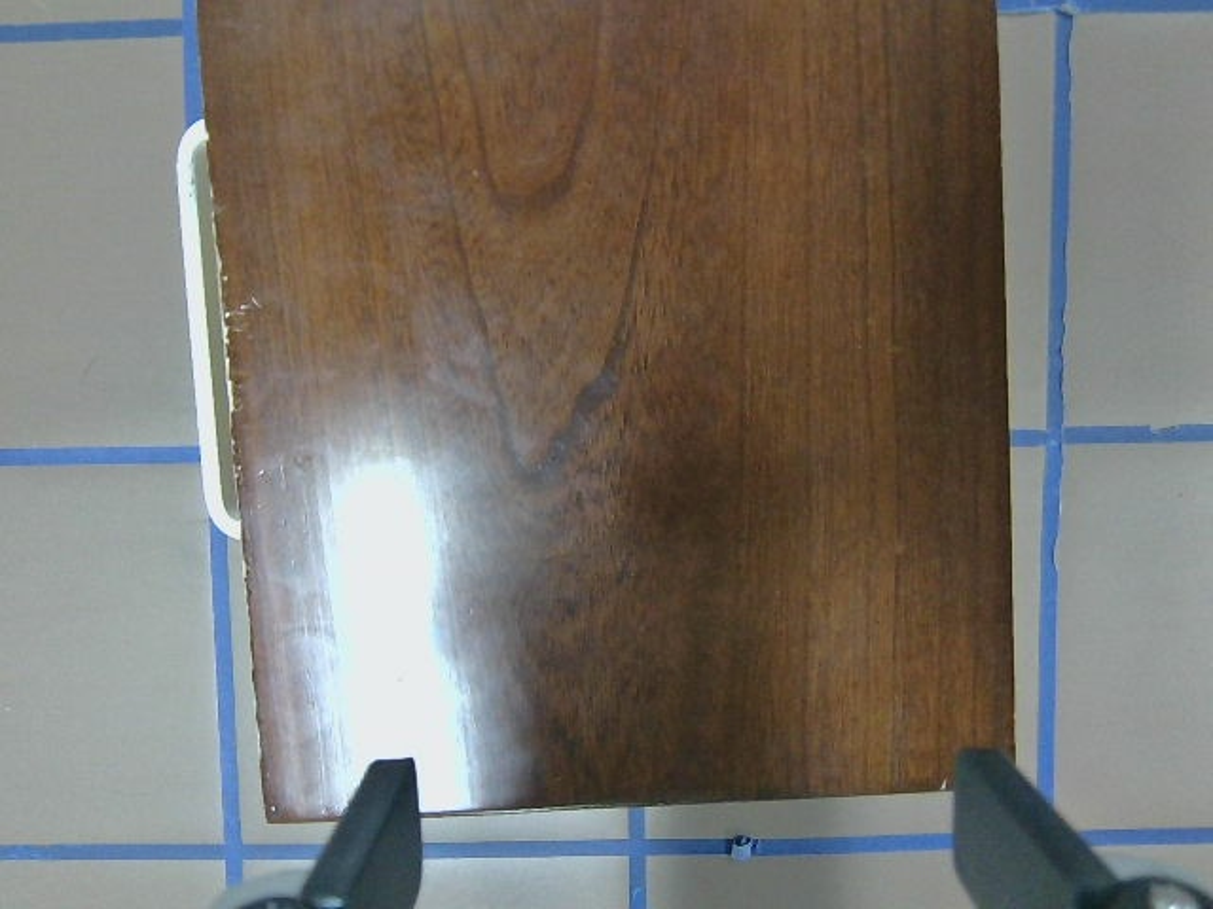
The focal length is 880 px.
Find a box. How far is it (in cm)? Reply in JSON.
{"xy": [742, 847], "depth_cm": 52.1}
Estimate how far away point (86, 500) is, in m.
0.514
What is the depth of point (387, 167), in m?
0.288
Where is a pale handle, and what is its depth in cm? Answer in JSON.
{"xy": [199, 320], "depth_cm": 38.0}
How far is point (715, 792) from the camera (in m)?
0.306
